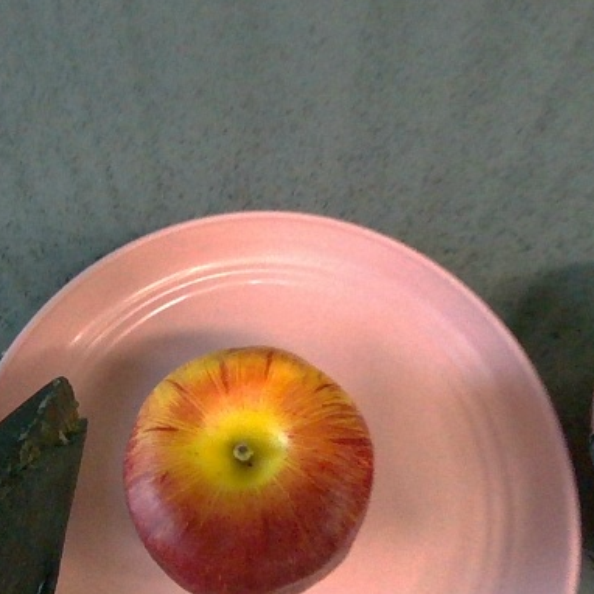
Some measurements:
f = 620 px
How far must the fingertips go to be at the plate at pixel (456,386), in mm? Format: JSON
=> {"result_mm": 149}
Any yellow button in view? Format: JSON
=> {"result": false}
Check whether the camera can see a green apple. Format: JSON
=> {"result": false}
